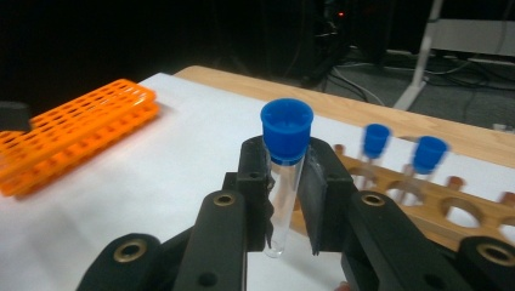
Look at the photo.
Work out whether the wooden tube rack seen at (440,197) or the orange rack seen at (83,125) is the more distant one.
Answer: The orange rack.
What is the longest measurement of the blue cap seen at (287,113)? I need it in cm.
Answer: Approx. 1.8 centimetres.
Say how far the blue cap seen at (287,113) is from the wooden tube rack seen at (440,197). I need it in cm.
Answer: Approx. 15.3 centimetres.
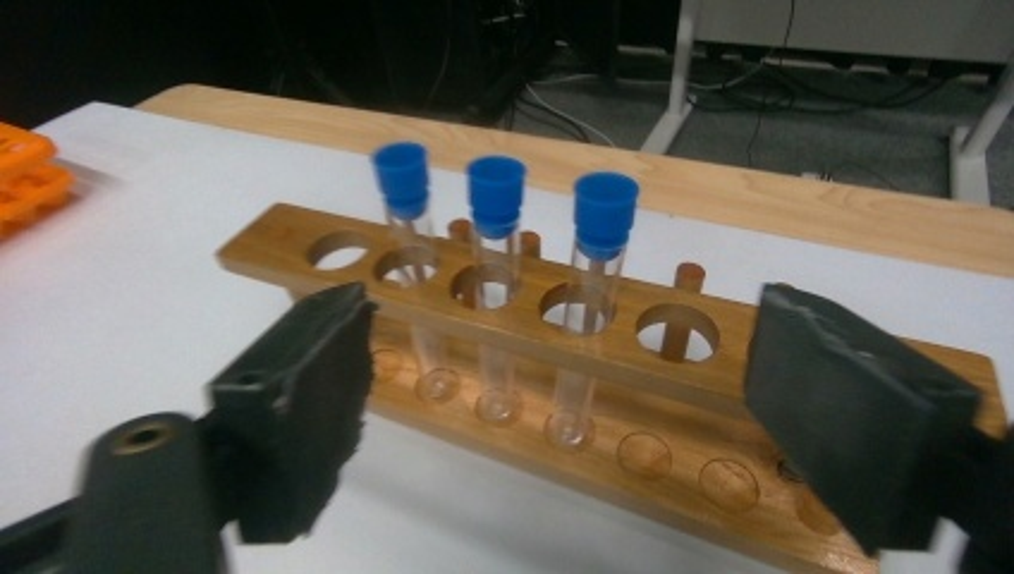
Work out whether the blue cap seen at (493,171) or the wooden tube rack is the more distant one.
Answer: The wooden tube rack.
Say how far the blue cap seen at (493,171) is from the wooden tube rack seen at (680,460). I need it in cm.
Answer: Approx. 12.7 centimetres.
